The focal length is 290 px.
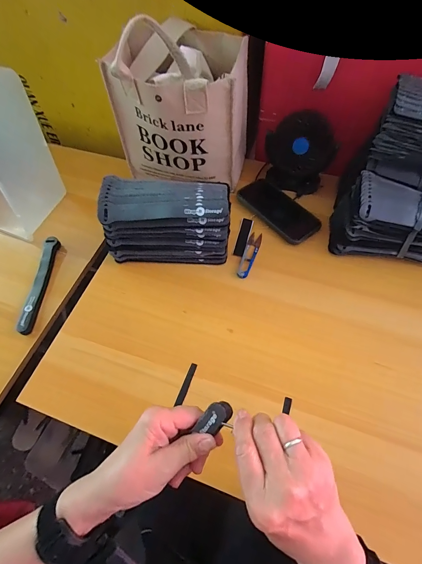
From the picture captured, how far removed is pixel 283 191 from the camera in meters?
0.587

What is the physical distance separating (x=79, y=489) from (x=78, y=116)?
31.79 inches

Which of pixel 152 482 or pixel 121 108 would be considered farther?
pixel 121 108

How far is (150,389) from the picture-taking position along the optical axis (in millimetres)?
467

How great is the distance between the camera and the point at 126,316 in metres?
0.494

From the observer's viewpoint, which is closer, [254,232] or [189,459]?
[189,459]

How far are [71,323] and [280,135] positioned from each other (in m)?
0.484

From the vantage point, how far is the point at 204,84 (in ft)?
1.299

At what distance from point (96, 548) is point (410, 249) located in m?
0.564

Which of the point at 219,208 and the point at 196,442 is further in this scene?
the point at 219,208

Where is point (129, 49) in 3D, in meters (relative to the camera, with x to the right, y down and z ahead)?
(-0.141, -0.404, 0.498)

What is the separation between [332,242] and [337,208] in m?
0.070

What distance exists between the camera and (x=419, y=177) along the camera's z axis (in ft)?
1.551

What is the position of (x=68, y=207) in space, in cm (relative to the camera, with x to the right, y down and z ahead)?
(-32.6, -17.0, 65.4)

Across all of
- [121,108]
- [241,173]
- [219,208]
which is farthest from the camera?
[241,173]

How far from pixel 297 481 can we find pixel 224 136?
47.4cm

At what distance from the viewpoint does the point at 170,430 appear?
0.914ft

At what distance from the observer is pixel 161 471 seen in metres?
0.257

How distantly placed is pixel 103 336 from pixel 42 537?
0.260 meters

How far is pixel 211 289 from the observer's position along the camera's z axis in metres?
0.505

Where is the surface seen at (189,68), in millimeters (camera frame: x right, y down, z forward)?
(-35, -341, 458)

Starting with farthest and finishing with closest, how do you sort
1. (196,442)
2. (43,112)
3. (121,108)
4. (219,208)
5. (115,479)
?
1. (43,112)
2. (121,108)
3. (219,208)
4. (196,442)
5. (115,479)

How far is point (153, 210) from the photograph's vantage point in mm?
443
